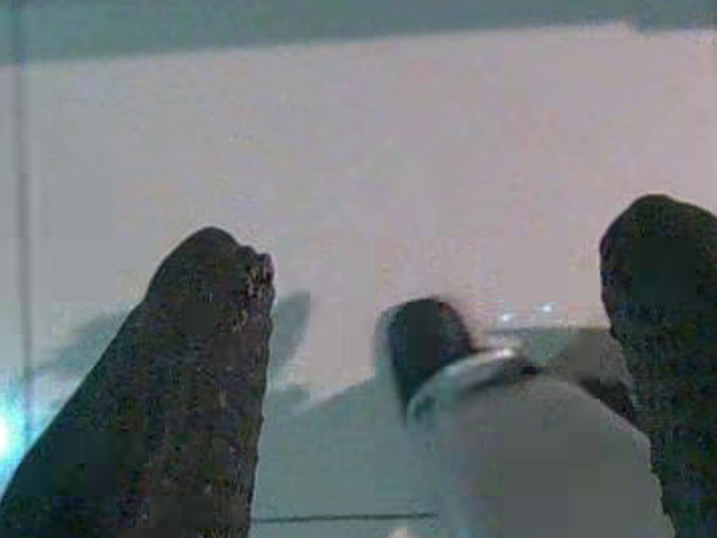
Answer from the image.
Input: does the spot at (639, 148) sit closer to the lens than the spot at (637, 254) does
A. No
B. Yes
Output: A. No
Input: Depth of the spot at (335, 319) from the viewer?
A. 93.2 cm
B. 133.4 cm
C. 65.1 cm
Output: C. 65.1 cm
Input: What depth would a depth sensor at the camera report for the spot at (365, 238)?
A. 30.8 cm
B. 64.6 cm
C. 135.3 cm
Output: B. 64.6 cm
Input: Is the spot at (297, 498) at less than 30 cm from the camera?
A. Yes
B. No
Output: B. No
Input: I need the actual distance from the spot at (639, 148) to the spot at (637, 254), not the on-screen one.
A. 26.2 cm
B. 56.5 cm
Output: B. 56.5 cm
Input: How far does the camera sit from the spot at (375, 420)?
A. 33.4 cm
B. 65.2 cm
C. 127.2 cm
Output: B. 65.2 cm
